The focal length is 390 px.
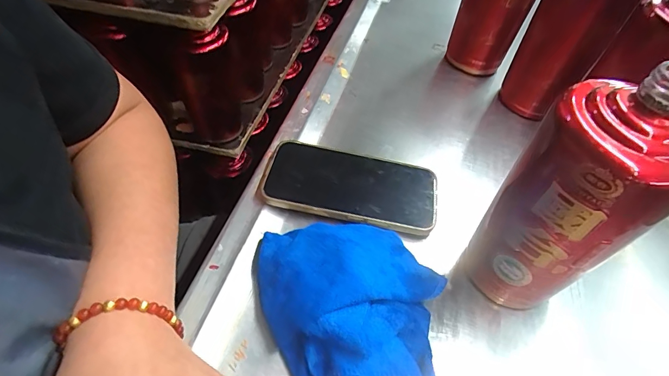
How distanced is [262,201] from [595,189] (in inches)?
9.91

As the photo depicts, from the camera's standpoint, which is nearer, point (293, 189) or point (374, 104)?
point (293, 189)

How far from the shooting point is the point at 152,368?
18.7 cm

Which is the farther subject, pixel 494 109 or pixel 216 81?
pixel 216 81

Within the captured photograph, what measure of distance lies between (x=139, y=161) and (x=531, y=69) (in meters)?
0.435

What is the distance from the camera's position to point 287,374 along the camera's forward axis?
272 millimetres

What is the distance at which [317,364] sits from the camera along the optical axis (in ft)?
0.842

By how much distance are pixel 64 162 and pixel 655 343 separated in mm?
502

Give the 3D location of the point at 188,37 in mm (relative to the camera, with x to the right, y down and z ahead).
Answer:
(-174, -181, 477)

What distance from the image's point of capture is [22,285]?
18.9cm

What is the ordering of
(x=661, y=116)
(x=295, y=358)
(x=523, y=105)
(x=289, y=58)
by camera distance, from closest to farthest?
(x=661, y=116) < (x=295, y=358) < (x=523, y=105) < (x=289, y=58)

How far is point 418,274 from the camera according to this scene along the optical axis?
0.973ft

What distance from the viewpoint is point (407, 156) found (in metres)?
0.411

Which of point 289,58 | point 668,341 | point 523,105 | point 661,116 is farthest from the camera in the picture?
point 289,58

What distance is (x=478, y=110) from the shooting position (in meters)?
0.469

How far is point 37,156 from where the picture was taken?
0.212m

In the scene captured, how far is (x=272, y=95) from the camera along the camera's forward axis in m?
0.727

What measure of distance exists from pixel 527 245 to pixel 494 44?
32.2 cm

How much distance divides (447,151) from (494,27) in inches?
6.32

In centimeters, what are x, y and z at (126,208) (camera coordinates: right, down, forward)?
(-13.9, 1.4, 26.8)

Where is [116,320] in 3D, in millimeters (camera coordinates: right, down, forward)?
(-112, 69, 208)

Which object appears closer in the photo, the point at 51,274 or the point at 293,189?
the point at 51,274

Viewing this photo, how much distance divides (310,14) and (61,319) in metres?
0.790
